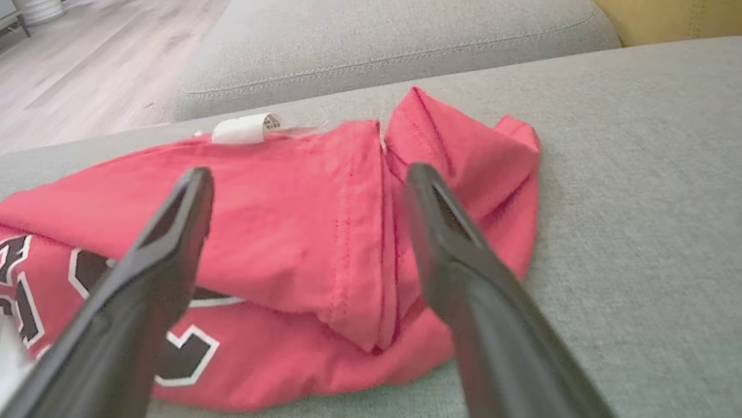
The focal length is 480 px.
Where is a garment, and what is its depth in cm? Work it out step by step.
Location: (307, 323)
Edges: (213, 143), (272, 404)
Size in the image = sqrt((272 - 213)^2 + (404 - 143)^2) = 268 px
Actual size: about 11.0 cm
Distance = focal length * actual size / size in the image = 480 * 11.0 / 268 = 19.7 cm
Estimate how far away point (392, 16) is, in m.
0.59
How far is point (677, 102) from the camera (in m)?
0.28
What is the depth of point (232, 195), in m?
0.20
